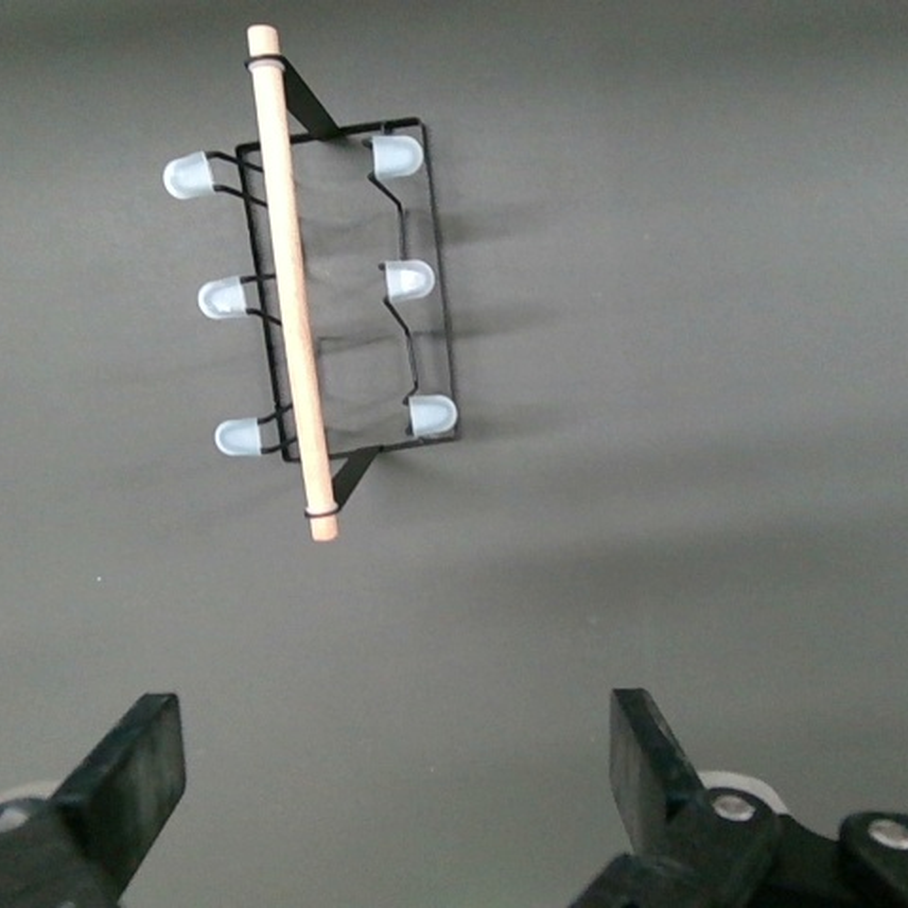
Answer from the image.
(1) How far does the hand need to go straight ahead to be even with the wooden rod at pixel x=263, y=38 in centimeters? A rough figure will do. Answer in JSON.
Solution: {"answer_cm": 18}
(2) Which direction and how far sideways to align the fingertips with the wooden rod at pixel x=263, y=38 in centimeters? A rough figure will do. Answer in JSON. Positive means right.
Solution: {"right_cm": -7}
